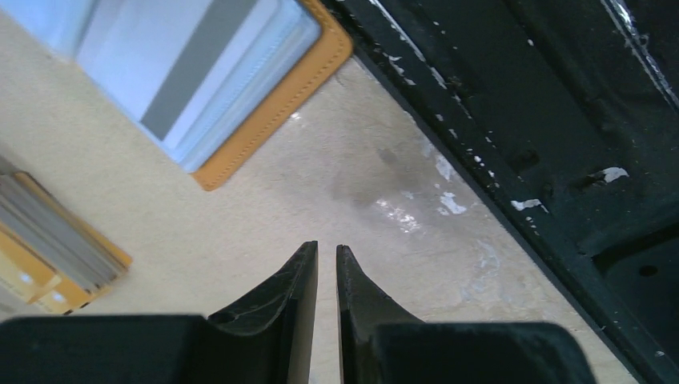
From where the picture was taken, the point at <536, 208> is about 14 cm away.
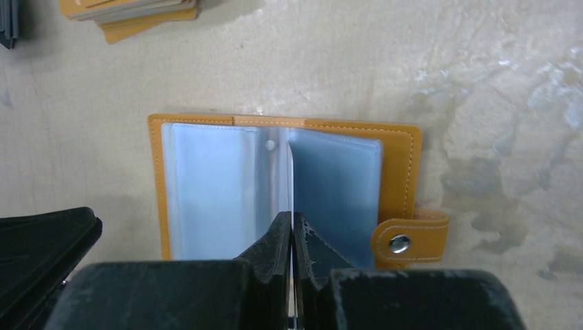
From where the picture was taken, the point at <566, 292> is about 13 cm away.
